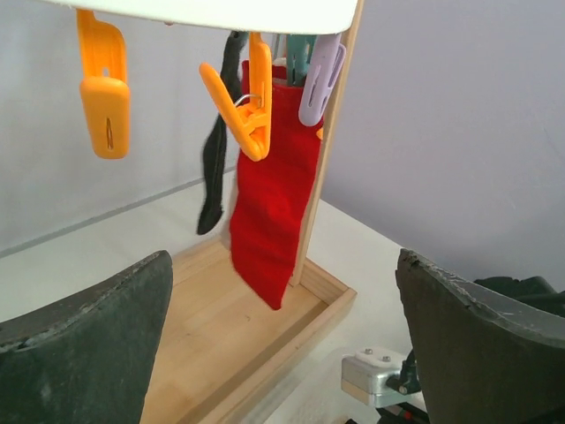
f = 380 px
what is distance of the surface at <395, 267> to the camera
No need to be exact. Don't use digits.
Seventy-five centimetres.

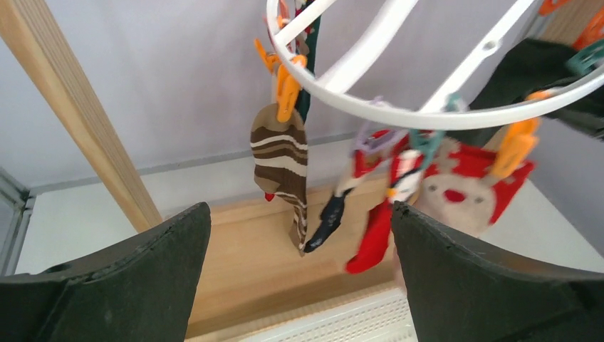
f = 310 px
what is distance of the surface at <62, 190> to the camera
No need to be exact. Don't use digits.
Sixty-four centimetres.

